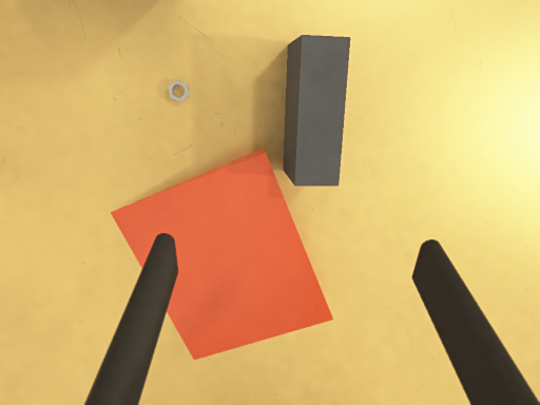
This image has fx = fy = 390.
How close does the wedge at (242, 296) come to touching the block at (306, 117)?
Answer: 6 millimetres
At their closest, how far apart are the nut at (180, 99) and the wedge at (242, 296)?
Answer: 40 millimetres
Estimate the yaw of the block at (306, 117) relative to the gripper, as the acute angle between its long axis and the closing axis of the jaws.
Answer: 90 deg
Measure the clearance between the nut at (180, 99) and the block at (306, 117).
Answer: 51 millimetres
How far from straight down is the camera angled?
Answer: 17 deg
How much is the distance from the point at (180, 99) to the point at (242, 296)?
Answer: 118 millimetres
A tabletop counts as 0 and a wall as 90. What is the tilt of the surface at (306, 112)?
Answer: 0 deg
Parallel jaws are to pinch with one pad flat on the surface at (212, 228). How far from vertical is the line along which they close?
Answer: 11 deg
